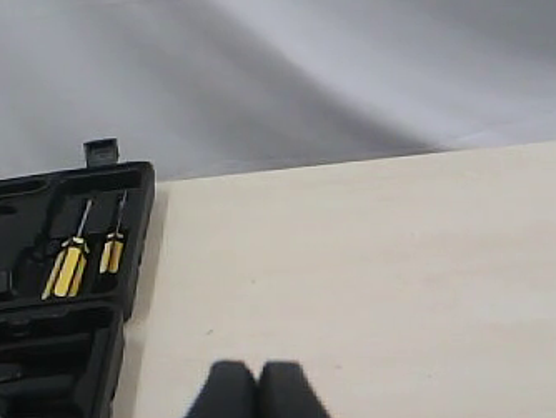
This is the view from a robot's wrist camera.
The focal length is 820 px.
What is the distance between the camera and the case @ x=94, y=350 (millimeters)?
~445 millimeters.
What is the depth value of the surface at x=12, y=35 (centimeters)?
~79.4 centimeters.
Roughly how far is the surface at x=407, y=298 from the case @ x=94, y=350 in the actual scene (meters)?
~0.191 meters.
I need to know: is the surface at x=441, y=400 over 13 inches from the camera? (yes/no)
Yes.
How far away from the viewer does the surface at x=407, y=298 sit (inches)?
~19.9 inches.
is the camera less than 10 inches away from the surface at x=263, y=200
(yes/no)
No.
